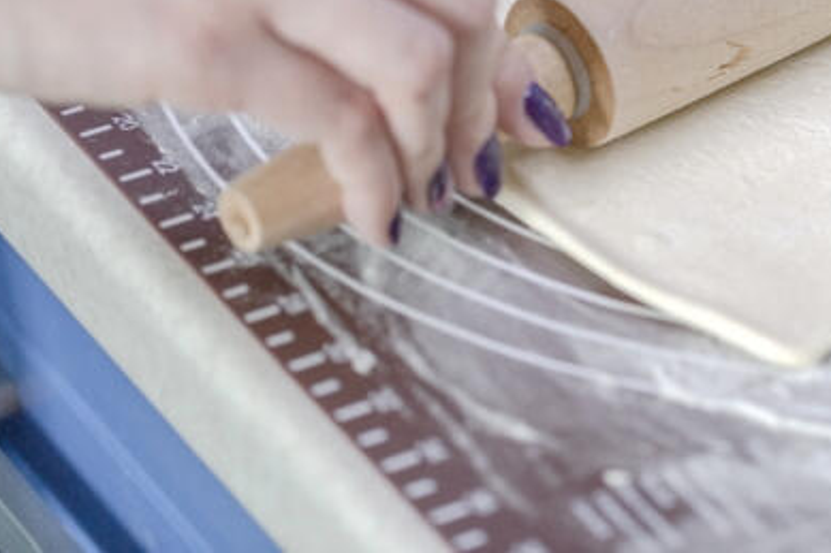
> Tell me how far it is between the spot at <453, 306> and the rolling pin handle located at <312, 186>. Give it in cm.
4.8
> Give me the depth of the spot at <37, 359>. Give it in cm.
90.2
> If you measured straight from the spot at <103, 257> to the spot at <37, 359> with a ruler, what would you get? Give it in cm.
7.9
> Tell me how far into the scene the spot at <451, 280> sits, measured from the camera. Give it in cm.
83.5
